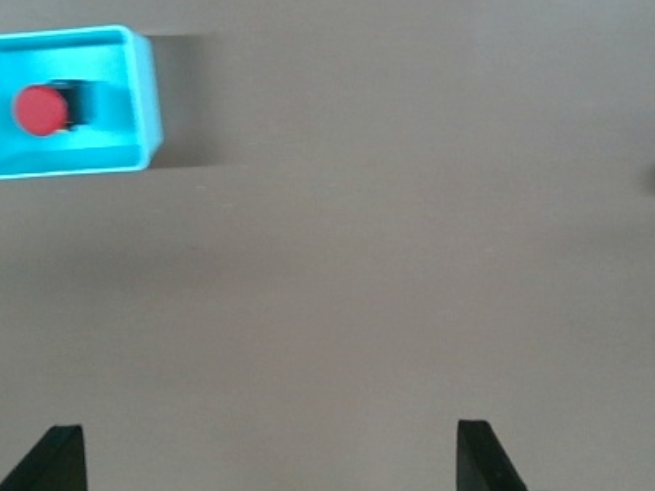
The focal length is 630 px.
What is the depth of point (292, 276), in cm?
57.4
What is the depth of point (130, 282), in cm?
58.0
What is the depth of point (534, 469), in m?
0.619
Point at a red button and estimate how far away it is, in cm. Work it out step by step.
Location: (41, 107)
Edge pixels: (13, 111), (67, 111)
Apparent size = 67 - 13 = 54 px
True size ~ 3.9 cm
Distance = focal length * true size / apparent size = 630 * 3.9 / 54 = 45.5 cm
